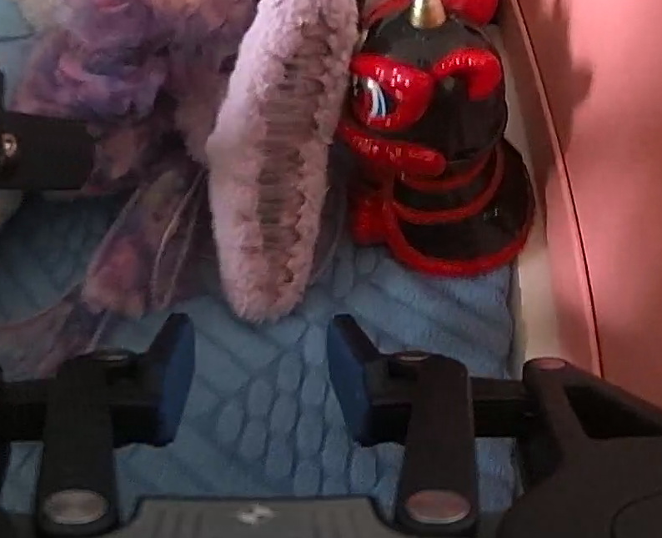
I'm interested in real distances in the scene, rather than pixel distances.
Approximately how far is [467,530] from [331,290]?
0.14 metres

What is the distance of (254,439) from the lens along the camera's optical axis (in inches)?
6.70

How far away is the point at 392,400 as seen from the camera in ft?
0.32

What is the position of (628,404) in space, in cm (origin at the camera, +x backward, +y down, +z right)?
(-8.3, 2.1, 4.5)

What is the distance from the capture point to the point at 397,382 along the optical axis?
100mm

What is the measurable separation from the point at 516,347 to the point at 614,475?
0.13 metres

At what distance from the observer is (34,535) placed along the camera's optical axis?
0.06 meters

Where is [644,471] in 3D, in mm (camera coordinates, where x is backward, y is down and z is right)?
(-65, 25, 38)

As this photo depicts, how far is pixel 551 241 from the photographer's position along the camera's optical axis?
203 mm

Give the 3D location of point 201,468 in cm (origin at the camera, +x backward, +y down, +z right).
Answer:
(-16.5, 5.7, -3.5)

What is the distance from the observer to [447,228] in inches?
7.53

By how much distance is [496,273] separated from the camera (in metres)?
0.20

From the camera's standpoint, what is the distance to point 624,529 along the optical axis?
0.06 metres

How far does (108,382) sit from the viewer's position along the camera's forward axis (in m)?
0.09
